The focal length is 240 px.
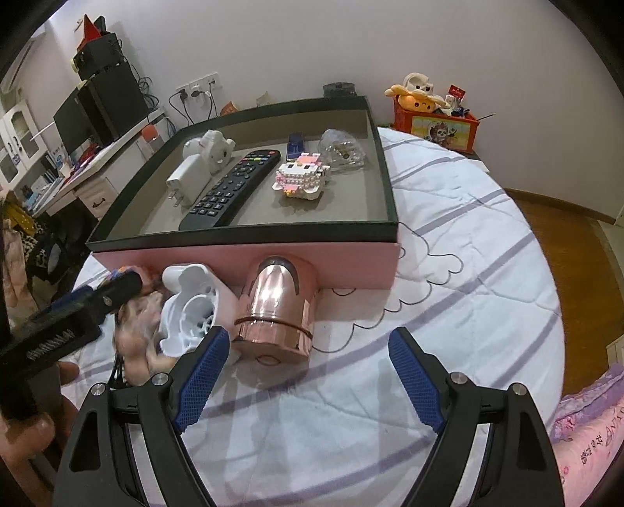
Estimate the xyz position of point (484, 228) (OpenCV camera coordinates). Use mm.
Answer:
(153, -33, 166)

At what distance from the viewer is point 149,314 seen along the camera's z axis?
5.67 inches

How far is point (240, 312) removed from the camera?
127 mm

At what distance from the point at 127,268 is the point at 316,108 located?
27.7 cm

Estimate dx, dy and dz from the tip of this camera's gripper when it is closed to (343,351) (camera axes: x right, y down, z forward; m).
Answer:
(0.020, 0.014, 0.007)

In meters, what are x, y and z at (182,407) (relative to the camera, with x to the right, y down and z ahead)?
(-0.042, 0.047, 0.063)

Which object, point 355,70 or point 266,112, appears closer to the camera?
point 266,112

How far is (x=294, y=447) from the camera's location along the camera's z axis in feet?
0.347

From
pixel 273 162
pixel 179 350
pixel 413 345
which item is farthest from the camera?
pixel 273 162

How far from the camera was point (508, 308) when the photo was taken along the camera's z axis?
125 millimetres

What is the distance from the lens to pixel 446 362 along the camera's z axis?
11.8cm

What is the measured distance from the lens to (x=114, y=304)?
0.116 metres

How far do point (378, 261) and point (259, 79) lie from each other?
110.9 cm

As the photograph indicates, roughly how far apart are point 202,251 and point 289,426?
0.391 ft

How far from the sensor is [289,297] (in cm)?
12.7

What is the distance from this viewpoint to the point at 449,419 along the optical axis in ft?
0.173

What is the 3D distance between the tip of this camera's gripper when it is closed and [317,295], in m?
0.036

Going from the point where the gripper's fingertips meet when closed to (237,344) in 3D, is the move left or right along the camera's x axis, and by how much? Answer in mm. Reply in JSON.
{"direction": "left", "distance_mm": 39}

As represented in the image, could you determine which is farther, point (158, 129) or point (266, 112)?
point (158, 129)

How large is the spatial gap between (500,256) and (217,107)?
1252 mm

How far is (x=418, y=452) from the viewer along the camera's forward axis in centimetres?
9.1

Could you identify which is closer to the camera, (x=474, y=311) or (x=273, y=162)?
(x=474, y=311)

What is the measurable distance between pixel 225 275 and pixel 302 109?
0.773 feet

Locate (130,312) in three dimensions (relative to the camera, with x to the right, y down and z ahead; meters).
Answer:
(-0.119, 0.031, 0.127)

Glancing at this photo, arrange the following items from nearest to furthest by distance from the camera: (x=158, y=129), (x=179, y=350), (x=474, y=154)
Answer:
(x=179, y=350) < (x=474, y=154) < (x=158, y=129)

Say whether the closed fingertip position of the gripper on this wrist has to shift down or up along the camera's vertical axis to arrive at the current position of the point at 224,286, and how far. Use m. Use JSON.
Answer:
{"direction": "up", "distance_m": 0.025}

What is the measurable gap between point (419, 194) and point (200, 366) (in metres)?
0.216
